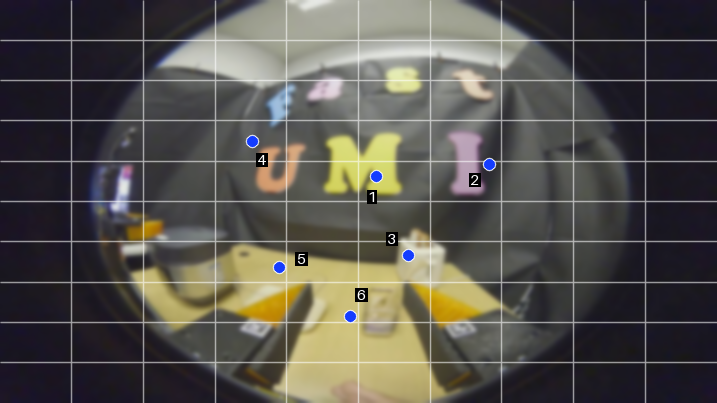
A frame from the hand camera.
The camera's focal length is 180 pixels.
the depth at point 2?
About 61.3cm from the camera.
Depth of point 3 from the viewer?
Estimated at 56.9cm.
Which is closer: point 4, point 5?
Point 5 sits closer.
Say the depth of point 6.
It's about 39.4cm away.
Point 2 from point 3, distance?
Around 57.5cm, point to point.
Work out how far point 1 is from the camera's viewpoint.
The camera is 77.9cm from point 1.
